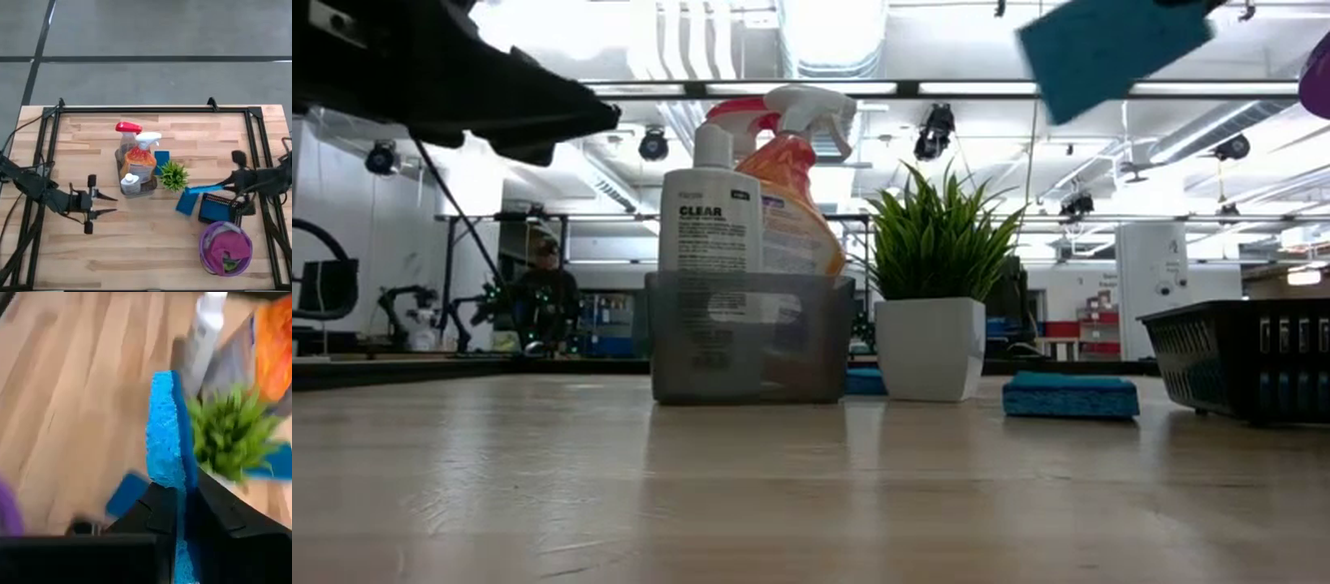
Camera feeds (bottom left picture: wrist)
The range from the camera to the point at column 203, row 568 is 8.3 cm.
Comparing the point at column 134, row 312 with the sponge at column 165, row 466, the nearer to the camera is the sponge at column 165, row 466.
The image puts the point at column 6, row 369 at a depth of 44.1 cm.
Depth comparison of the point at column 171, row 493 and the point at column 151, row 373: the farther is the point at column 151, row 373.
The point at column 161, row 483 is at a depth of 8.7 cm.
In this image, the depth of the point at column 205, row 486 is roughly 8.5 cm.
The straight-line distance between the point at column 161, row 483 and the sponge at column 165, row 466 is 0.7 cm.
